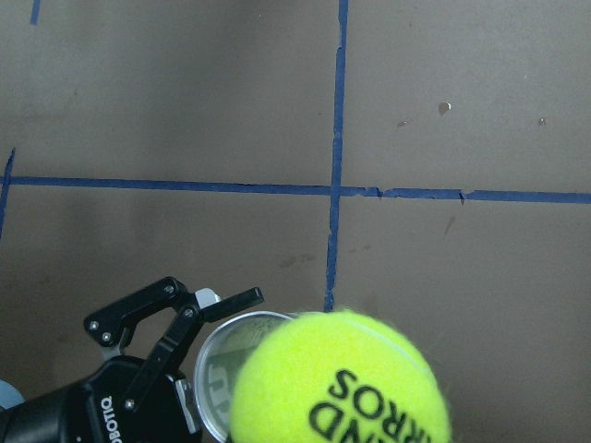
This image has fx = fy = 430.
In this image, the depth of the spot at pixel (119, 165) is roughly 49.5cm.
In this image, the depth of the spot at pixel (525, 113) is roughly 42.9cm.
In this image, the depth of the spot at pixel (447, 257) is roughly 42.1cm.
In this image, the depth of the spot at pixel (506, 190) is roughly 42.1cm.
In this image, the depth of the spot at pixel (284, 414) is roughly 13.5cm.
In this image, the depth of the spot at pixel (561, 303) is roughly 39.8cm.
